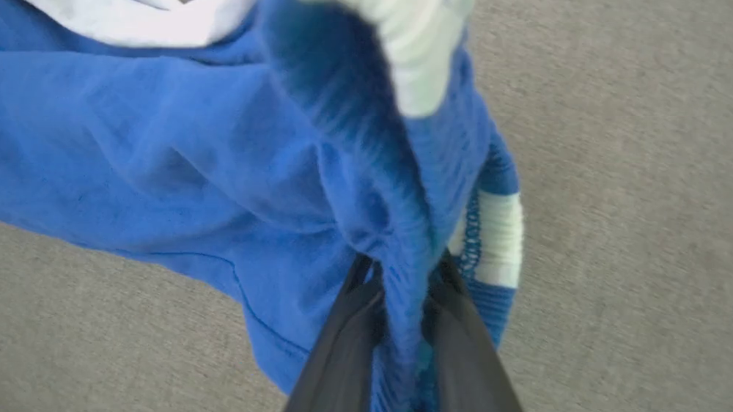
Operator: How far into the scene is the surface at (649, 401), counting from the camera? In cm, please. Digits only.
Robot: 15.4
Operator: Checking: how far is the surface at (661, 27) from my camera right now? In cm, please. Digits only.
Robot: 16.4
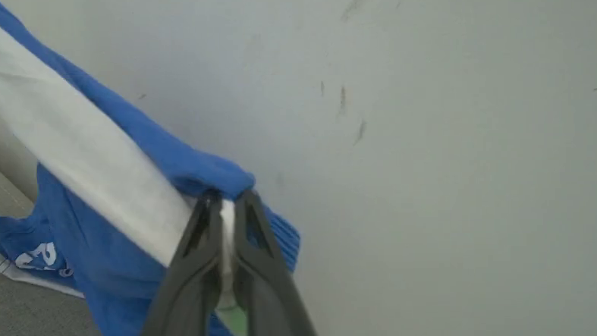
Operator: How far into the scene is the surface at (321, 290), counting from the camera? In cm, please. Digits only.
Robot: 26.6
Operator: Checking: how far is the scuffed pale wall at (466, 71) from my camera right now? In cm, please. Digits only.
Robot: 17.1
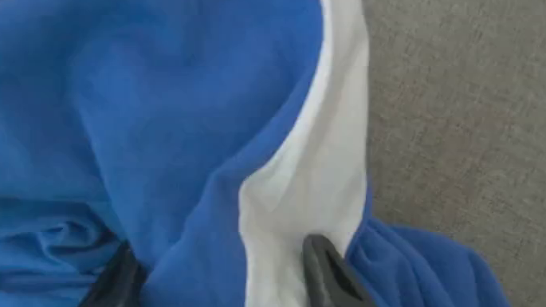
Operator: How far into the scene is the surface at (499, 155), counting from the camera? In cm, please. Digits only.
Robot: 17.3
Operator: Checking: how far is the surface at (441, 122) from my camera right now? In cm, please. Digits only.
Robot: 17.5
